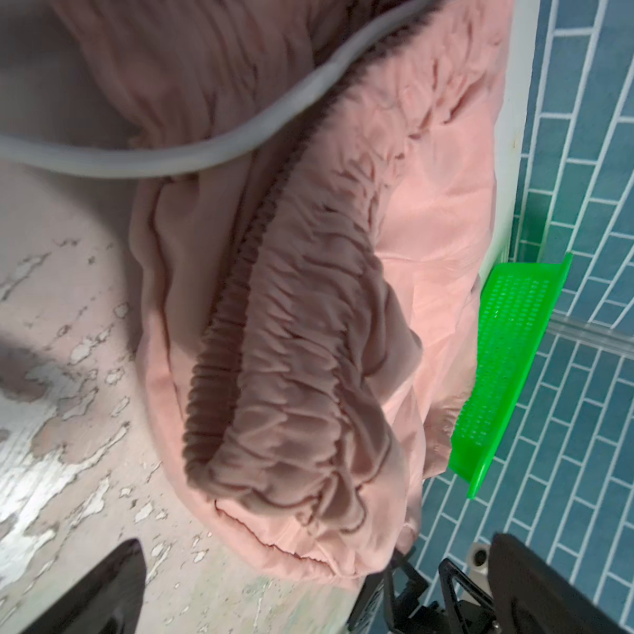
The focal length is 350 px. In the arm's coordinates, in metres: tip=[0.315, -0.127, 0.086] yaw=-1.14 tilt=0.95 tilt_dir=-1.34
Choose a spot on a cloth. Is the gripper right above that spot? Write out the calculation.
Cloth: pixel (313, 285)
Where the gripper would land: (154, 421)
Error right in the picture: about 0.029 m
Error up in the picture: about 0.053 m
Picture right, in the arm's axes = (cos(yaw), sin(yaw)) = (cos(-1.14), sin(-1.14)) = (0.418, -0.909)
Picture up, in the arm's axes = (-sin(yaw), cos(yaw)) = (0.909, 0.418)
Move = error right * picture right + error up * picture up = 0.029 * (0.418, -0.909) + 0.053 * (0.909, 0.418) = (0.060, -0.004) m
Target = tip + move = (0.315, -0.127) + (0.060, -0.004) = (0.375, -0.131) m
Distance to move = sqrt(0.060^2 + (-0.004)^2) = 0.060 m
Lined up (within 0.02 m)? 0.060 >= 0.02, so no
